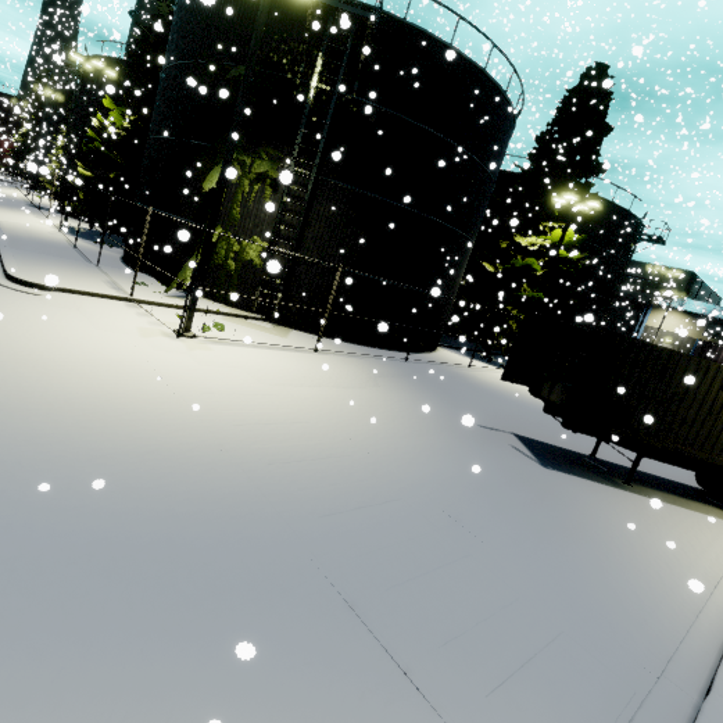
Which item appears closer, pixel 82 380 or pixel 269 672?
pixel 269 672

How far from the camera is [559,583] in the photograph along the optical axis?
687cm

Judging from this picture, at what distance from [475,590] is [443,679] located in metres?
1.62

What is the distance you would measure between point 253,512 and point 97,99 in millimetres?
37924

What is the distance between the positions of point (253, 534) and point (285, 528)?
18.8 inches

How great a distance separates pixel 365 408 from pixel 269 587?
7.01 metres

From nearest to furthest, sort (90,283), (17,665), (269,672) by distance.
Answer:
(17,665)
(269,672)
(90,283)

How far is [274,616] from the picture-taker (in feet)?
15.0

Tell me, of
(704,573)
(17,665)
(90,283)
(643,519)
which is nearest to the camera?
(17,665)

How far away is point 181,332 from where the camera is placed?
1239 centimetres

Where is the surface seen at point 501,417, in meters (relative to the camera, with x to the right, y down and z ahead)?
(4.68, 1.83, 15.40)

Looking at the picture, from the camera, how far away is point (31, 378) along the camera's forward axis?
24.6 feet

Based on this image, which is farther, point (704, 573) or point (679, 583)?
point (704, 573)

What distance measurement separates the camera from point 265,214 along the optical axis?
1690 cm

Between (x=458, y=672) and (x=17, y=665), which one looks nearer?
(x=17, y=665)

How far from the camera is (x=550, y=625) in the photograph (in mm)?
5918

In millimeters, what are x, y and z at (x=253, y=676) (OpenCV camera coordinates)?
(-938, 2680, 3923)

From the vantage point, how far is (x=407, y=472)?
8819mm

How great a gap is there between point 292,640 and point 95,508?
2.72m

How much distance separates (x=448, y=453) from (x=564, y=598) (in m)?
4.25

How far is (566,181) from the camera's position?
88.3 feet

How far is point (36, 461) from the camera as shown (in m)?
5.56

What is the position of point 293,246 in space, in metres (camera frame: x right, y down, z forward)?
(-2.68, -4.50, 16.91)
